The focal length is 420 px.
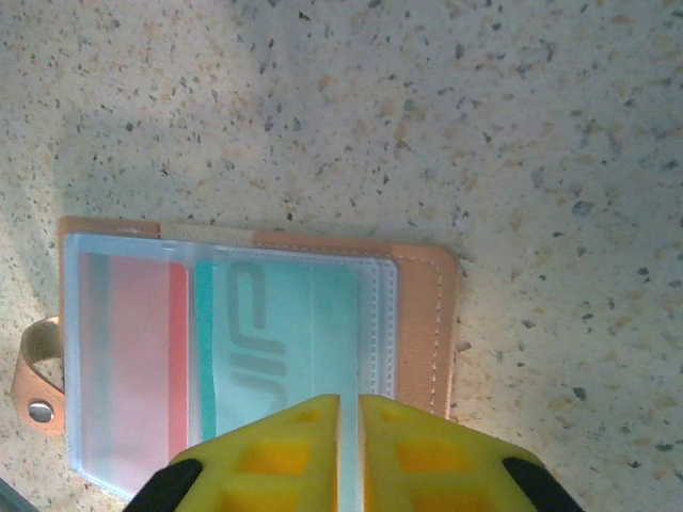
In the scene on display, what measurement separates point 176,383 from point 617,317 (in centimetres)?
12.3

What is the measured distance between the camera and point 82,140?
0.534 ft

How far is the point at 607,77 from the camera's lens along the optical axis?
83 mm

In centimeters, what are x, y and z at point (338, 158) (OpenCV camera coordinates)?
(-0.1, -2.7, 11.2)

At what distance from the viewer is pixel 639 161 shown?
0.08 m

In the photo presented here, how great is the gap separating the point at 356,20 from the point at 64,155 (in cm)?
13.5

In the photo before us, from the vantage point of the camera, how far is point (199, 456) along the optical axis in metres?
0.06

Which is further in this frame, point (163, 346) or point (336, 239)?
point (163, 346)

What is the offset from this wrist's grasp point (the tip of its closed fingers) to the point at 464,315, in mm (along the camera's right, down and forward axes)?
(28, -21, 7)

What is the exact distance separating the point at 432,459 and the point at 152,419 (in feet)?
0.35

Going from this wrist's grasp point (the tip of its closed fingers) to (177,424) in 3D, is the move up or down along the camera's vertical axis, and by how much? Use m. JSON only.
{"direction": "down", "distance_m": 0.019}

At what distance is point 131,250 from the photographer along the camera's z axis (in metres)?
0.14

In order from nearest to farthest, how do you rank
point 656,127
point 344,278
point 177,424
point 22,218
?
point 656,127 → point 344,278 → point 177,424 → point 22,218

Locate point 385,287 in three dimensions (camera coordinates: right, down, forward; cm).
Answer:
(1.1, 0.7, 10.4)

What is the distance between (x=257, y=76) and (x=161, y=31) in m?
0.04

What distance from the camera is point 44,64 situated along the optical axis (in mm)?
170

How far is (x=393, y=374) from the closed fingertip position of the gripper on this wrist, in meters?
0.02

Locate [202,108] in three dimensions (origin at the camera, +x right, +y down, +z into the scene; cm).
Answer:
(-4.5, -4.9, 13.3)

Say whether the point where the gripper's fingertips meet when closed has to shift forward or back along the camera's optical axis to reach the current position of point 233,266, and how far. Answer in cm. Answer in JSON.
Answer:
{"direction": "forward", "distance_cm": 2.6}

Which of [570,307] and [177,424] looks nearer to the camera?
[570,307]

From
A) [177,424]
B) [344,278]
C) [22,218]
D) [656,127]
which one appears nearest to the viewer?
[656,127]

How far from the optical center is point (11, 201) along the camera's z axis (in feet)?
0.63

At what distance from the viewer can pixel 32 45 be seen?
173 mm

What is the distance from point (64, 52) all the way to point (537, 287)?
0.625ft

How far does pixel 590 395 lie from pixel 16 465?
0.26 m

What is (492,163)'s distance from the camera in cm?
9.4

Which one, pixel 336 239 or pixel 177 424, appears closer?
pixel 336 239
